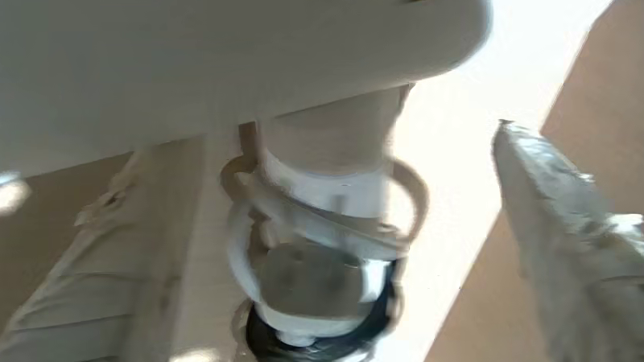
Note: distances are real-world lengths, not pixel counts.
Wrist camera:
the spot at (487, 203) distance from the spot at (328, 263): 7 cm
distance from the spot at (501, 260) to the spot at (476, 122): 6 cm
true distance the spot at (264, 343) to the spot at (329, 211): 5 cm
camera-to-spot at (501, 260) distance: 20 cm
which farther the spot at (487, 203) or the spot at (328, 263): the spot at (487, 203)
the spot at (264, 343) z-depth: 16 cm
